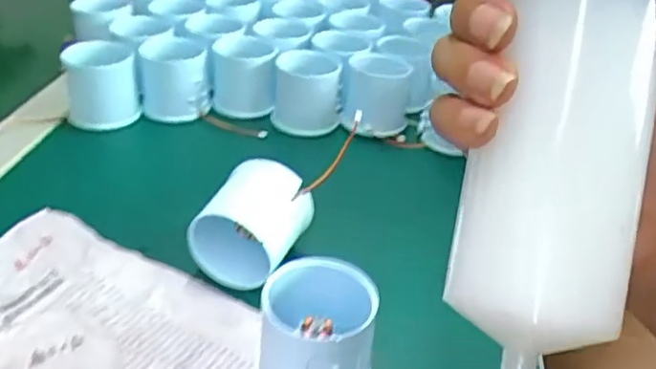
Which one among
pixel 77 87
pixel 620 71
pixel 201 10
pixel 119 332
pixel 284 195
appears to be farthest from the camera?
pixel 201 10

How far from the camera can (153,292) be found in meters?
0.340

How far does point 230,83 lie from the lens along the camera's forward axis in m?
0.507

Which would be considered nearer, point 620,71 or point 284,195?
point 620,71

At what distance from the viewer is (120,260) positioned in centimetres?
35.5

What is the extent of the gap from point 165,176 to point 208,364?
0.285m

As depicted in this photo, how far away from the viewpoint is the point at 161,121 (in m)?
0.506

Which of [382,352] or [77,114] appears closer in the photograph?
[77,114]

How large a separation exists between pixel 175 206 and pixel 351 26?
23.5 centimetres

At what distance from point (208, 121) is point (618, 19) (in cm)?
35.8

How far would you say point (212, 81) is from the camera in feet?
1.681

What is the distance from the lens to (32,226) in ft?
1.208

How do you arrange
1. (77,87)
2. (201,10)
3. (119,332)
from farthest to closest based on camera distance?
1. (201,10)
2. (77,87)
3. (119,332)

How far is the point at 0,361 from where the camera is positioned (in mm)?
291

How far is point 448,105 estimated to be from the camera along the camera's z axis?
198 mm

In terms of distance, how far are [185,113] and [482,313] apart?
0.364 m

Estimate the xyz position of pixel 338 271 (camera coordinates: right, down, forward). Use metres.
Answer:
(0.005, 0.041, 0.291)

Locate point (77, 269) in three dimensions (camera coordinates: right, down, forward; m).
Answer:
(-0.140, 0.047, 0.347)

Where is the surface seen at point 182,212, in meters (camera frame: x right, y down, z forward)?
(-0.138, 0.027, 0.585)

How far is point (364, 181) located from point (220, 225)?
216 mm

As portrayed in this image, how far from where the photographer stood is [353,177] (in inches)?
20.38

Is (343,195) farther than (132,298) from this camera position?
Yes

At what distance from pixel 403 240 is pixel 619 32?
38.4cm
